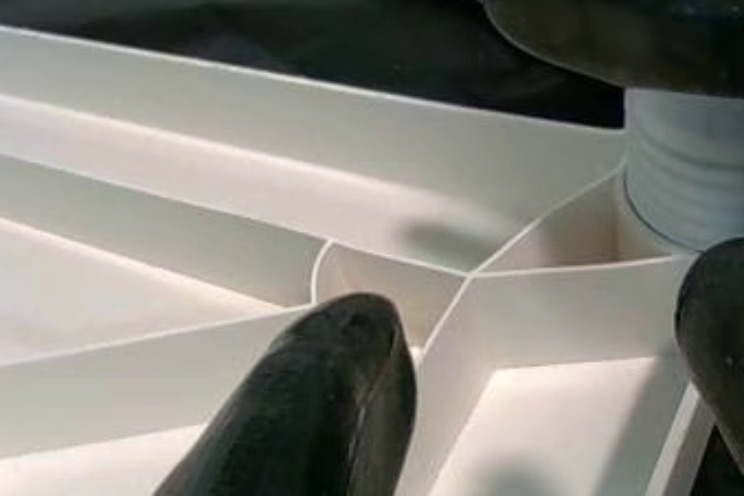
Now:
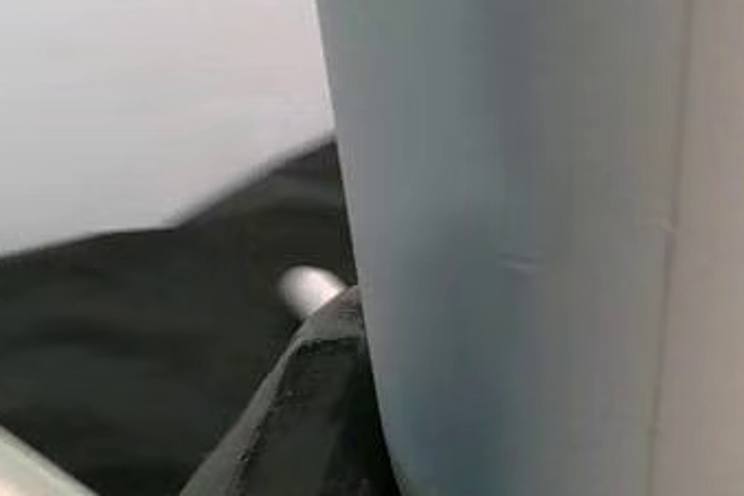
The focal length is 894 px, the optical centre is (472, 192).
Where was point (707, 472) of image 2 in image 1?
moved
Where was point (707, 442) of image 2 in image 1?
moved
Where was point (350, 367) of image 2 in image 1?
on the gripper
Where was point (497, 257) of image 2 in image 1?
moved
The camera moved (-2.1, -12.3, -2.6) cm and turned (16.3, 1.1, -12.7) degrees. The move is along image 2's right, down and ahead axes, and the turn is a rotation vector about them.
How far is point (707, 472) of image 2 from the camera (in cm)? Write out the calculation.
In image 1: it moved, so can't triangulate
Estimated depth ≈ 6.0 cm
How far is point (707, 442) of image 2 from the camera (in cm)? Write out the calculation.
In image 1: it moved, so can't triangulate
Estimated depth ≈ 5.9 cm
